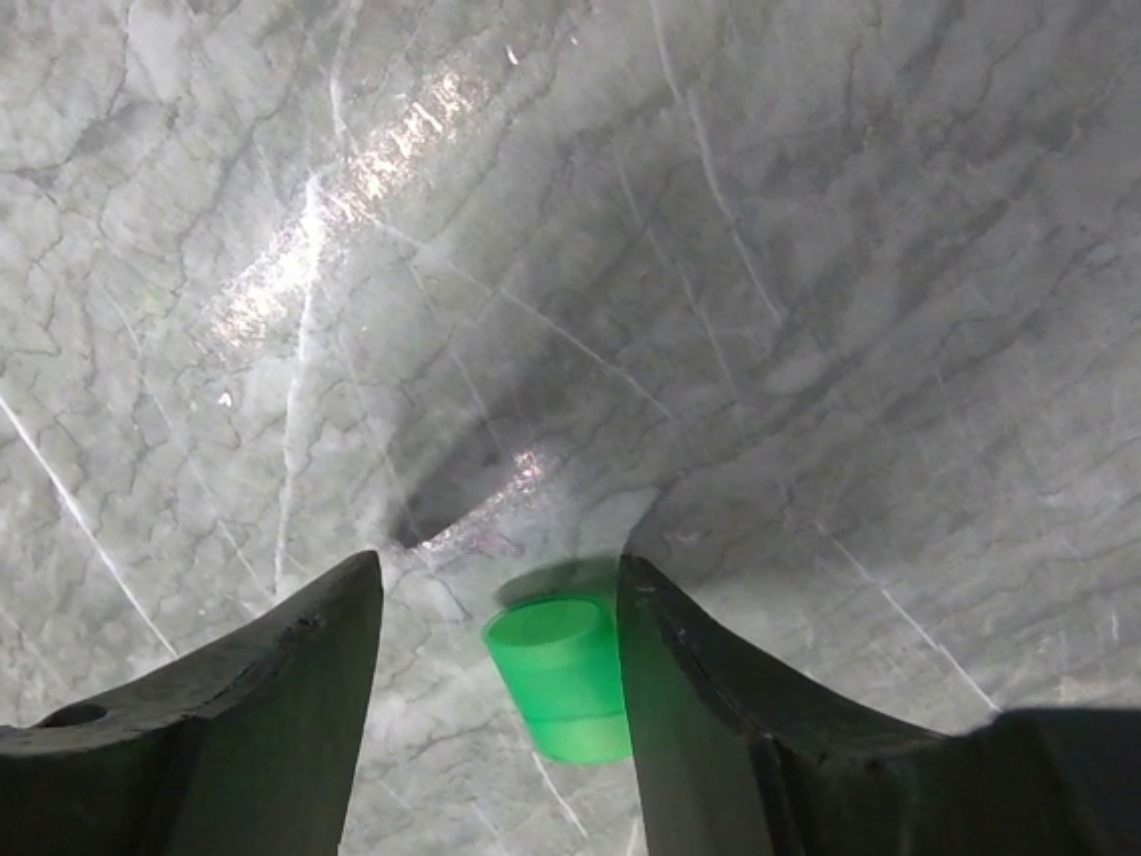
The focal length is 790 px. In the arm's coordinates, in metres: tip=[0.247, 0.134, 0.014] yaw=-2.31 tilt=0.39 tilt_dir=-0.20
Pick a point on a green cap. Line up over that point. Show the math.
Green cap: at (555, 644)
Spot straight below the gripper: (503, 559)
Gap right in the picture ~ 0.013 m
Gap up in the picture ~ -0.007 m
Picture right, in the arm's axes = (cos(yaw), sin(yaw)) = (cos(-2.31), sin(-2.31)) = (-0.674, -0.739)
Picture up, in the arm's axes = (-sin(yaw), cos(yaw)) = (0.739, -0.674)
Move = gap right * picture right + gap up * picture up = 0.013 * (-0.674, -0.739) + (-0.007) * (0.739, -0.674) = (-0.014, -0.005) m
New position = tip + move = (0.247, 0.134) + (-0.014, -0.005) = (0.233, 0.129) m
Distance to move = sqrt((-0.014)**2 + (-0.005)**2) = 0.015 m
Already lined up (within 0.02 m)? 0.015 < 0.02, so yes
